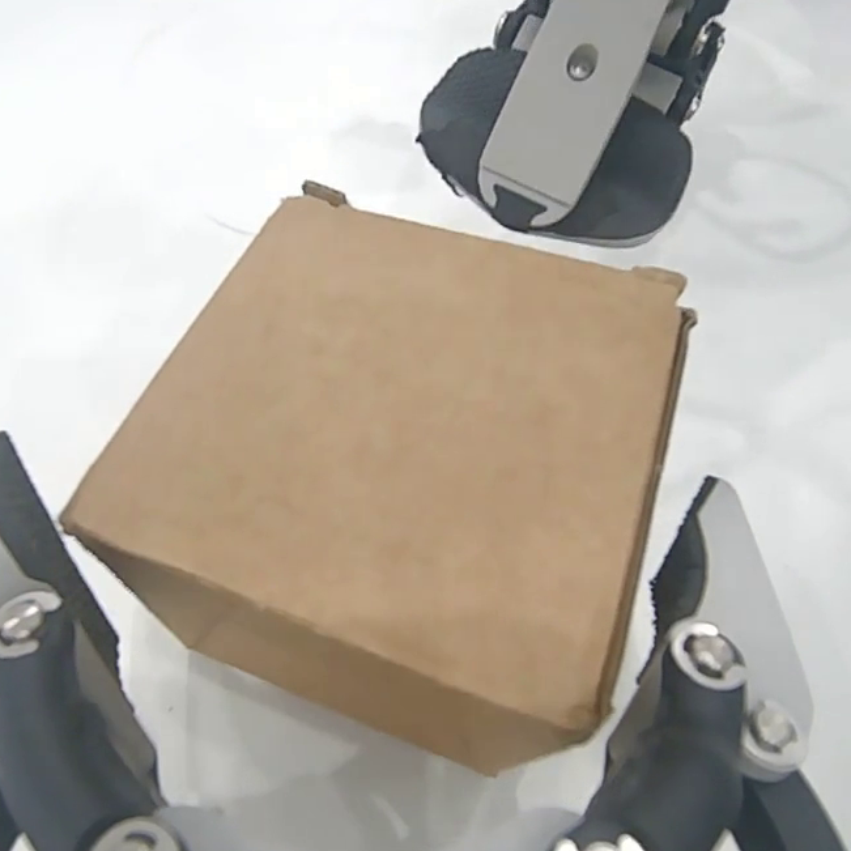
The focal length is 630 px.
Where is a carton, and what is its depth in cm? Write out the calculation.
Location: (396, 459)
Opposite edges: (127, 416), (645, 539)
Size in pixels = √((645 − 127)² + (539 − 416)²) = 532 px
True size ≈ 8.2 cm
Distance = focal length × true size / size in pixels = 630 × 8.2 / 532 = 9.7 cm
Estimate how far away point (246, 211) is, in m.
0.249
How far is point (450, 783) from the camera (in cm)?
14.6
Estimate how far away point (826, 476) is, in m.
0.188
